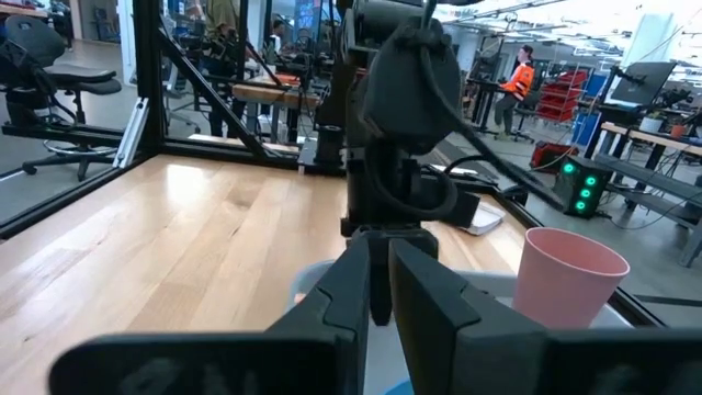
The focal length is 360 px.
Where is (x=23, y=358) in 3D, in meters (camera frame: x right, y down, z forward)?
(-0.232, 0.114, 0.249)

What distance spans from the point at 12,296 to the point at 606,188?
4.134m

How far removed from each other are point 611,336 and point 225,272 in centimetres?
38.2

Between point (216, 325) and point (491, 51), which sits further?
point (491, 51)

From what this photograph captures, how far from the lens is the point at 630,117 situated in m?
2.847

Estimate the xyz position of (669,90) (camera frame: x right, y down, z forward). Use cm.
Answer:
(270.2, -90.3, 297.7)

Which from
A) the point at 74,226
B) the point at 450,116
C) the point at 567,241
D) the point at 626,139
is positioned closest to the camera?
the point at 450,116

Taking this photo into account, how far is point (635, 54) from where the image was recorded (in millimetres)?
3924

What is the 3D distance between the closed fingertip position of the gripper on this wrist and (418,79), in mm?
150

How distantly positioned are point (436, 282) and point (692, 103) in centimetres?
390.2

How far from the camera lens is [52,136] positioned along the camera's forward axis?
30.13 inches

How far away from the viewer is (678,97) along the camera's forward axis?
2788 mm

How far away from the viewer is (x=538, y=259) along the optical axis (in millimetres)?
305

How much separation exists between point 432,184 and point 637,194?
379.8 centimetres

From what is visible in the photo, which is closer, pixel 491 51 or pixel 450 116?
pixel 450 116

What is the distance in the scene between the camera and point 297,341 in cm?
3.4

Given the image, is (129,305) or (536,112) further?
(536,112)

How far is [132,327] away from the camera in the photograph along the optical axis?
289 mm

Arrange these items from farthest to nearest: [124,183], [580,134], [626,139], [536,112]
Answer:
[536,112], [580,134], [626,139], [124,183]

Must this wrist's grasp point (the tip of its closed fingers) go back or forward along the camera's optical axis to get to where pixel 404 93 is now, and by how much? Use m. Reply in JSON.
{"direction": "forward", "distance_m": 0.112}

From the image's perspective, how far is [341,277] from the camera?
78mm

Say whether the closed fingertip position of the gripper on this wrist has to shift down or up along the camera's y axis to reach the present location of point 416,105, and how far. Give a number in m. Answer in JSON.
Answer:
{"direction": "up", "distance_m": 0.075}

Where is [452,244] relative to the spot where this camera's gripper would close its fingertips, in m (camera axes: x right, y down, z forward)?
(0.139, 0.051, 0.415)

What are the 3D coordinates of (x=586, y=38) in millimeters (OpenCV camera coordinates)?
(2941, -1977, 4386)

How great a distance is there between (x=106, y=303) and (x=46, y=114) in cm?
71.2

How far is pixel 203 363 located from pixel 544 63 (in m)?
5.543

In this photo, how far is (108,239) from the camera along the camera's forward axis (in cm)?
39.7
